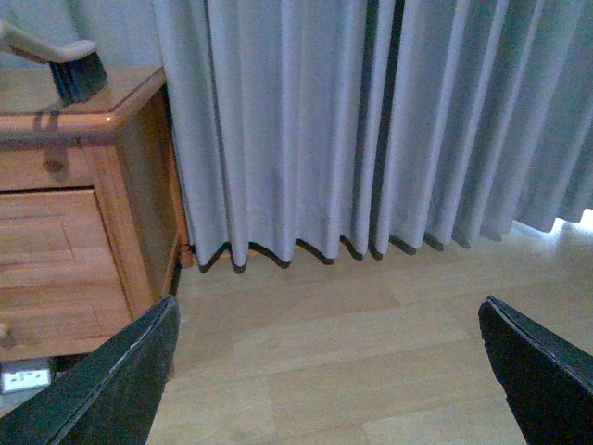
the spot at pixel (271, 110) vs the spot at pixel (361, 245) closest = spot at pixel (271, 110)
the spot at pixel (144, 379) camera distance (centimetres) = 8.2
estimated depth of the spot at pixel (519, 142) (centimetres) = 93.8
